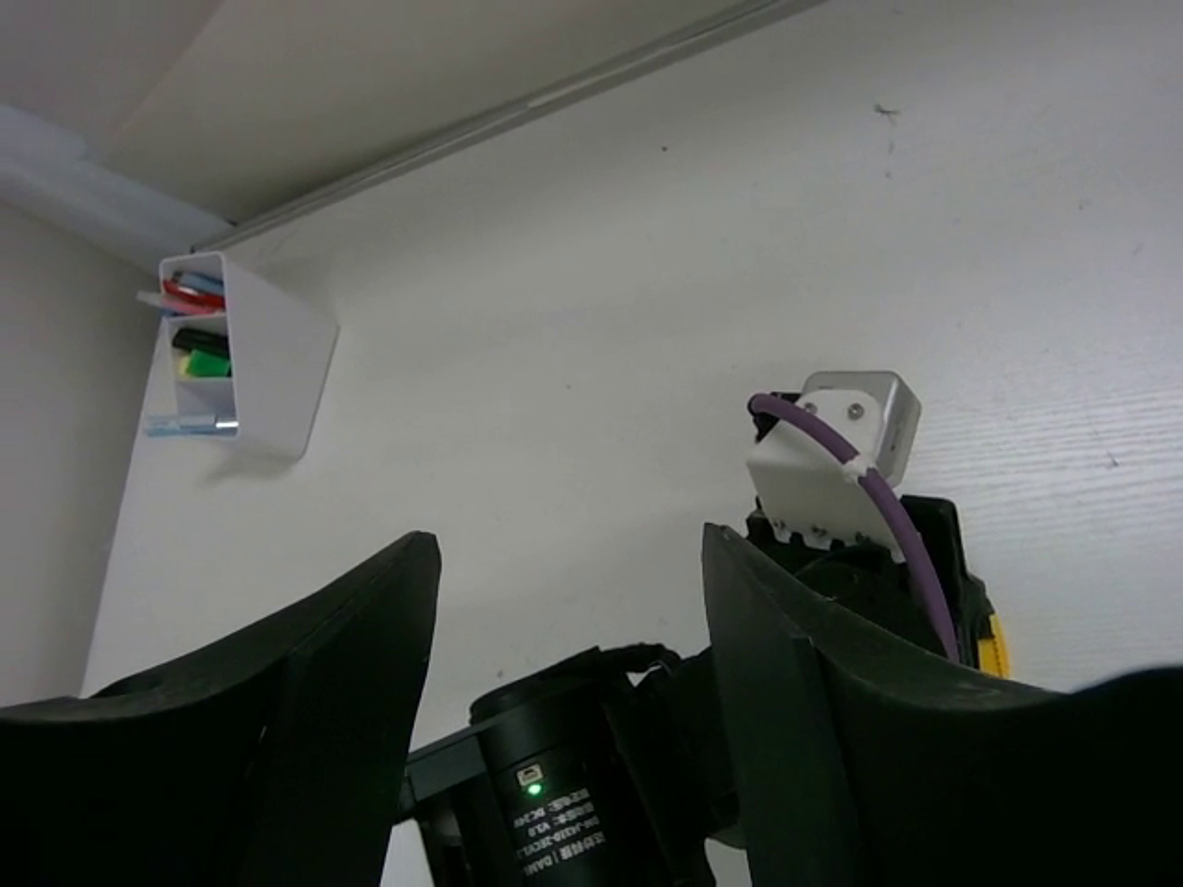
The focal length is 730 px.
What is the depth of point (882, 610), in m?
0.209
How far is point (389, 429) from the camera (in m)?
0.641
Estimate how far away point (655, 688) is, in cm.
23.8
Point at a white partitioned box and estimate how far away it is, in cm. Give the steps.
Pixel: (261, 411)
Edge pixels: (212, 438), (255, 275)
Size in pixels = √((255 - 212)² + (438 - 275)²) = 169 px
Physical size ≈ 15.1 cm
Distance = focal length × physical size / size in pixels = 730 × 15.1 / 169 = 65.2 cm
